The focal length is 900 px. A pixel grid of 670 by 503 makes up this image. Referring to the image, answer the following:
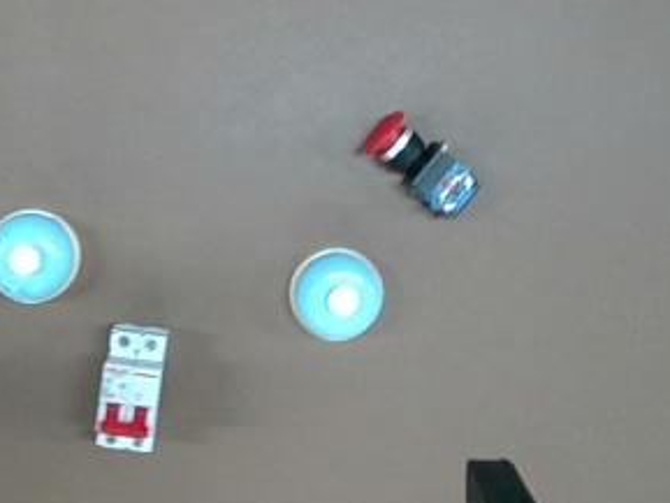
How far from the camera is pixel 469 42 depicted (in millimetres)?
639

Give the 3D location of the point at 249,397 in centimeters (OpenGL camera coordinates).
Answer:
(-6.1, -10.1, -64.3)

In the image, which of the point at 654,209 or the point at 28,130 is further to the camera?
the point at 654,209

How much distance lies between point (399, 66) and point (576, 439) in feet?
0.972

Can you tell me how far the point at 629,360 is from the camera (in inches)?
26.63

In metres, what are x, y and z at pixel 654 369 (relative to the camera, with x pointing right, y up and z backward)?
(0.229, -0.083, -0.680)

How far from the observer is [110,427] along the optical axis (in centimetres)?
56.4

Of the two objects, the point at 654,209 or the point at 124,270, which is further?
the point at 654,209

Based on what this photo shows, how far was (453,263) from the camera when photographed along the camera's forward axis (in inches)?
25.69

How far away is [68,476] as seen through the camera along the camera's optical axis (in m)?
0.630

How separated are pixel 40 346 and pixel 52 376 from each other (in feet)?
0.074

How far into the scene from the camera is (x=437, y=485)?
666 millimetres

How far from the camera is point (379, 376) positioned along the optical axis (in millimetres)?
653

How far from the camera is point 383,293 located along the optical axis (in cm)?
64.8

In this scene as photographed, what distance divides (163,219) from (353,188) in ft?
0.444

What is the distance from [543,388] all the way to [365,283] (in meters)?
0.160

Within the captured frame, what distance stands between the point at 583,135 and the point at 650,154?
0.052 m

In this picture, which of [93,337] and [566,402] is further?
[566,402]

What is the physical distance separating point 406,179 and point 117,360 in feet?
0.752

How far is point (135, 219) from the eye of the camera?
2.033ft

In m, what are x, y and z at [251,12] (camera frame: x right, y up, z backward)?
(-0.059, 0.168, -0.616)
